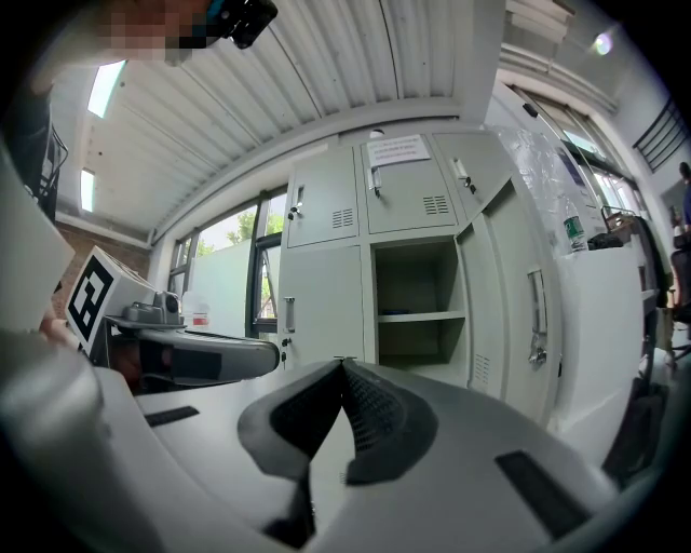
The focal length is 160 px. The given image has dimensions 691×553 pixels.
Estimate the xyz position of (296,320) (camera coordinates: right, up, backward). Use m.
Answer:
(-0.142, -0.122, -0.470)

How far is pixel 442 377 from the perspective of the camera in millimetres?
445

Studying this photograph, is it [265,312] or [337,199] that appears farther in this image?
[265,312]

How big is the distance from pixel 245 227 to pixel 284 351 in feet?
6.244

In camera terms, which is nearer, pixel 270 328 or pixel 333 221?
pixel 333 221

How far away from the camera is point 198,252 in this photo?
2117 millimetres

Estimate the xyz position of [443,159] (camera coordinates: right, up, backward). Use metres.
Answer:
(0.342, 0.414, -0.436)

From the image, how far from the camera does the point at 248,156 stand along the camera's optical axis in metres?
1.394

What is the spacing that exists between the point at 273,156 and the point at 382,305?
176.2 centimetres

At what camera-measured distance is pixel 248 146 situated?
1358 mm

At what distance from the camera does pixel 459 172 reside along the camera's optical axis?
413 millimetres

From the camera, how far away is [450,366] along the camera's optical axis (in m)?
0.495

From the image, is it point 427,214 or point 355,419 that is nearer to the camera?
point 355,419

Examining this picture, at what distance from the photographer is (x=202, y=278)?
1.884 metres

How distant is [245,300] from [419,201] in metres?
1.633

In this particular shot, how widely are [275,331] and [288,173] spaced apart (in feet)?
5.238

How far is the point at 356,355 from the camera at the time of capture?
41.4 cm

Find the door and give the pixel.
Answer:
[526,314]
